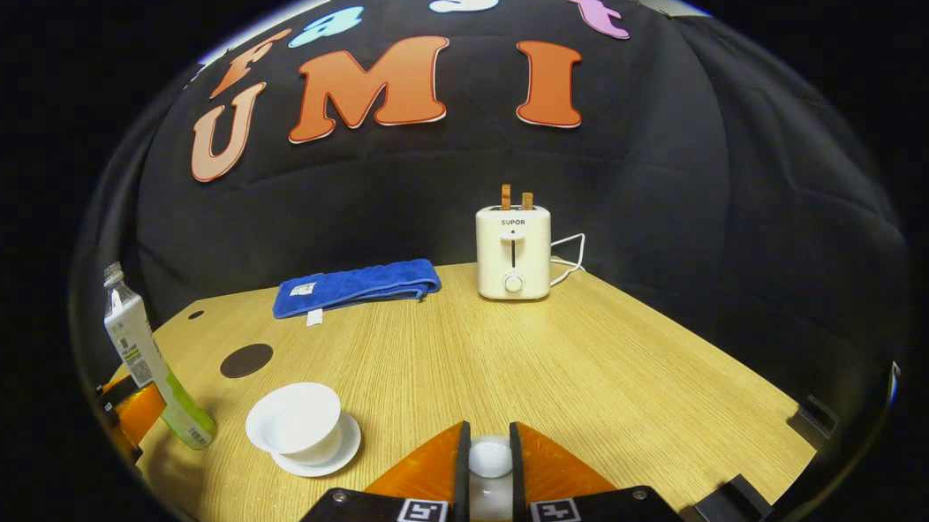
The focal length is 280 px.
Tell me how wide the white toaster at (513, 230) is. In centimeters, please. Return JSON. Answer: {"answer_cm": 12.2}
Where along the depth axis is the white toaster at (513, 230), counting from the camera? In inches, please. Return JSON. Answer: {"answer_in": 16.8}
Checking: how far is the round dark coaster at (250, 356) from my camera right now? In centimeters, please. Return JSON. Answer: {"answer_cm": 30.0}
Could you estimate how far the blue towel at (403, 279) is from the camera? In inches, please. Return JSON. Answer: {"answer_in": 20.6}
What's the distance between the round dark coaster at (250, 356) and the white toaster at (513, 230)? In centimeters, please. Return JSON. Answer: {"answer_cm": 46.2}
